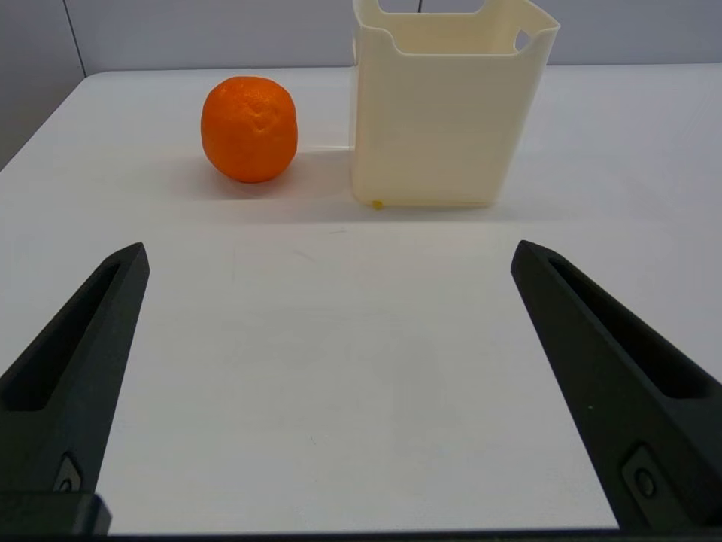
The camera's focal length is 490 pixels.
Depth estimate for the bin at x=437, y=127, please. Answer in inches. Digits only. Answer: 12
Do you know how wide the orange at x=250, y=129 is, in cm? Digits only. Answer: 7
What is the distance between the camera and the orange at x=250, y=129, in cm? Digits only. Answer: 34
